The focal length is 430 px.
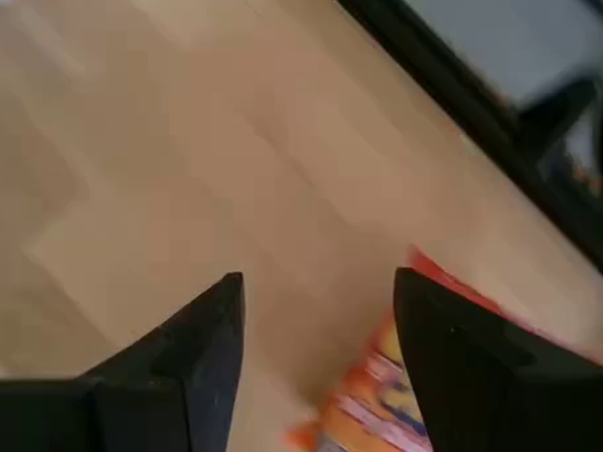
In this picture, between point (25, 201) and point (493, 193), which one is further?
point (493, 193)

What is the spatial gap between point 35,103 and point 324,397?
23.1 cm

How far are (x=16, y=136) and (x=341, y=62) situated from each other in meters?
0.196

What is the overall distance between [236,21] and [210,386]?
0.247m

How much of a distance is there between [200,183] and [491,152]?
0.182 meters

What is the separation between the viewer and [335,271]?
25.1 centimetres

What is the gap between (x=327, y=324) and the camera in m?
0.245

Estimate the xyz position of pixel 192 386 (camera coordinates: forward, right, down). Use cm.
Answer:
(6.2, -1.6, 2.3)

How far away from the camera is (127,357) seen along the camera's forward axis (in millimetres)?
64

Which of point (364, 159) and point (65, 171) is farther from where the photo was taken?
point (364, 159)

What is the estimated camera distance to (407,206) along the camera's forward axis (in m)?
0.265

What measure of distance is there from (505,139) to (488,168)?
0.066ft

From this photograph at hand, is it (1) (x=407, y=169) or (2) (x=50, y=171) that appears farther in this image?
(1) (x=407, y=169)

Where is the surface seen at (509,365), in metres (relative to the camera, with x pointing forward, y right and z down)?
(0.063, 0.030, 0.020)

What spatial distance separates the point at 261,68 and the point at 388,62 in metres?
0.082

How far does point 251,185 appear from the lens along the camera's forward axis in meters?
0.249

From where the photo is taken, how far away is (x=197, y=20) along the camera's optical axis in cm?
25.8

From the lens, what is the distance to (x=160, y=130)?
0.800ft

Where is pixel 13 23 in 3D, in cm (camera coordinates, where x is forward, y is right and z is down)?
(23.6, -16.7, -11.8)

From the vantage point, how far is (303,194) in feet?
0.834

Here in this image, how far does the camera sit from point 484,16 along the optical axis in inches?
11.87
